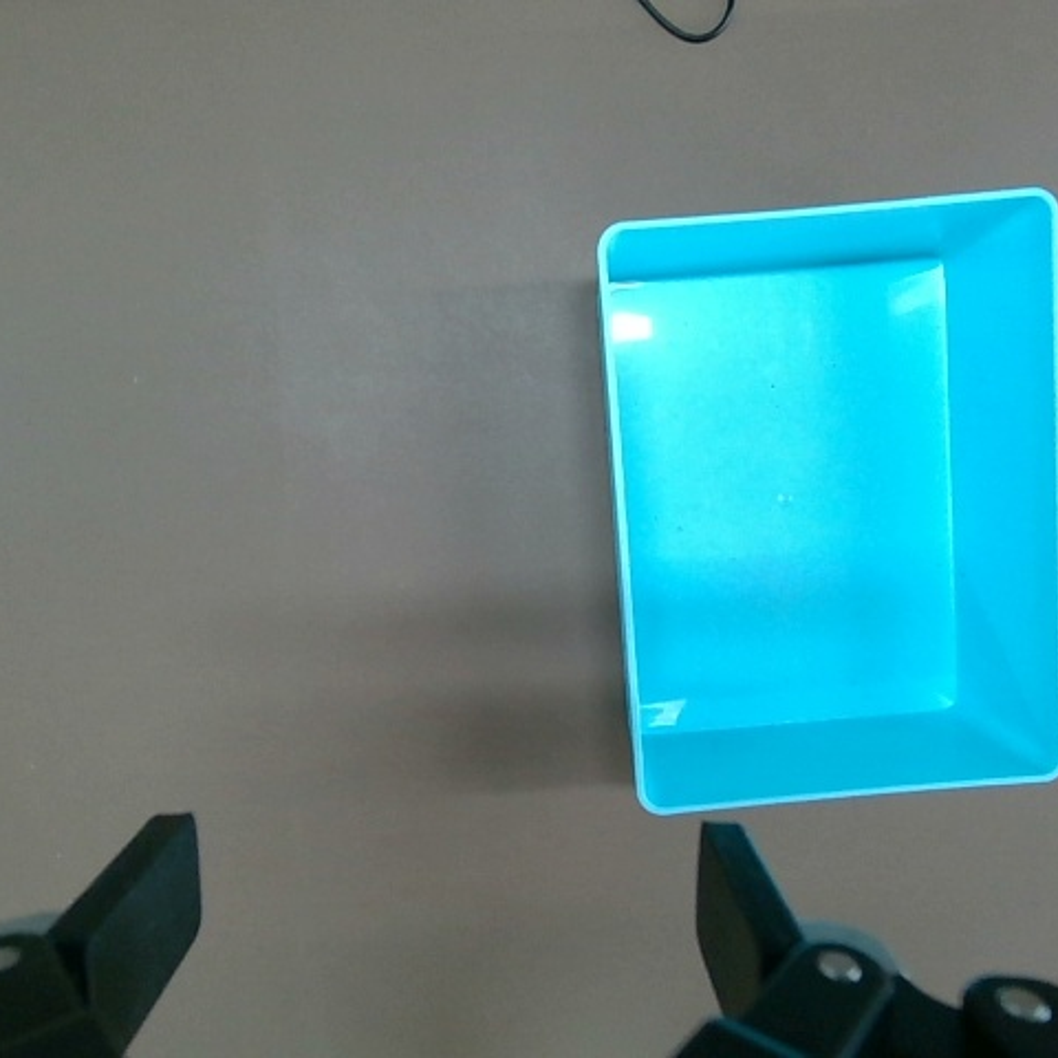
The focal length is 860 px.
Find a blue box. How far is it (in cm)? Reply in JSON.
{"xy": [838, 435], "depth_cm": 54.9}
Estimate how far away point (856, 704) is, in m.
0.57
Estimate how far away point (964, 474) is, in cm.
53.9
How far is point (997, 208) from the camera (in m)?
0.45
